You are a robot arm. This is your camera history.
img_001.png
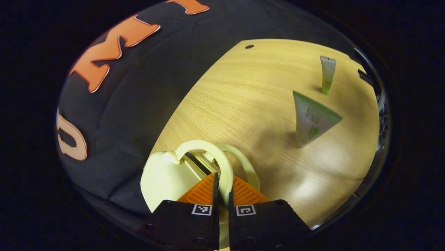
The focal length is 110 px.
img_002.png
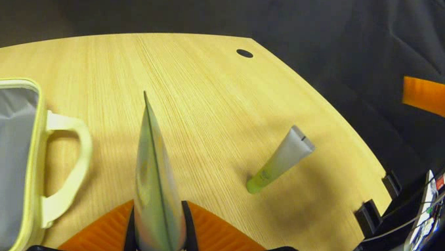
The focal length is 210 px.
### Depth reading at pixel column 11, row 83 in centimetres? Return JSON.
{"answer_cm": 19.0}

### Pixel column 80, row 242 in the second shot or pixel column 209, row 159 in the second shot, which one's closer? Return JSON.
{"answer": "pixel column 80, row 242 in the second shot"}

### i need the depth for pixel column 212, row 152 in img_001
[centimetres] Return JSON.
{"answer_cm": 13.7}

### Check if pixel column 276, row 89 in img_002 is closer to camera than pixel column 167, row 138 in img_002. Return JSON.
{"answer": false}

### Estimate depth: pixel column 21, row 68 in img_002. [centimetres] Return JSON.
{"answer_cm": 29.6}

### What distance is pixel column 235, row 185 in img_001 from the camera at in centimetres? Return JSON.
{"answer_cm": 10.4}

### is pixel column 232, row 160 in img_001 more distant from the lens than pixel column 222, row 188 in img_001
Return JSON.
{"answer": true}

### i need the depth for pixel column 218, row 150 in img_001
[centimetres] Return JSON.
{"answer_cm": 13.4}

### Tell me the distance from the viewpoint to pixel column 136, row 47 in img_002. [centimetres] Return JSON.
{"answer_cm": 48.2}

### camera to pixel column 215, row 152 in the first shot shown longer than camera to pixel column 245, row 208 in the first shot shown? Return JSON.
{"answer": true}

